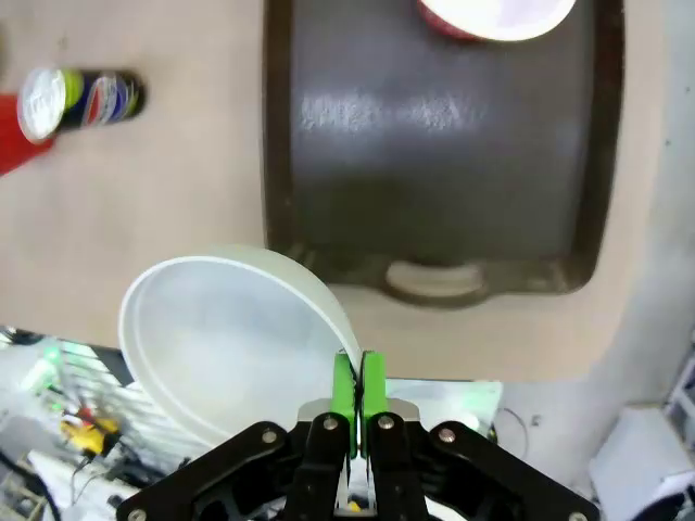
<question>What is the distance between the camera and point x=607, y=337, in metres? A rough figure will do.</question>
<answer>0.36</answer>
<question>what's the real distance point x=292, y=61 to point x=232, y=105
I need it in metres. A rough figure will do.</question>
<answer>0.06</answer>
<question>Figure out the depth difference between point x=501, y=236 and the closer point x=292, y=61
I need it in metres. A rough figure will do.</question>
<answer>0.05</answer>
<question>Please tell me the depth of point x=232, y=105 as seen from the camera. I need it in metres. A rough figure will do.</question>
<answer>0.30</answer>
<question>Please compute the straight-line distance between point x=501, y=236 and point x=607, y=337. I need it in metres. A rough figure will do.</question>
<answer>0.18</answer>
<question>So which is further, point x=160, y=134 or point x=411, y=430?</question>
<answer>point x=160, y=134</answer>
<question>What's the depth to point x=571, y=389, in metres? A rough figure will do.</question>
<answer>1.46</answer>
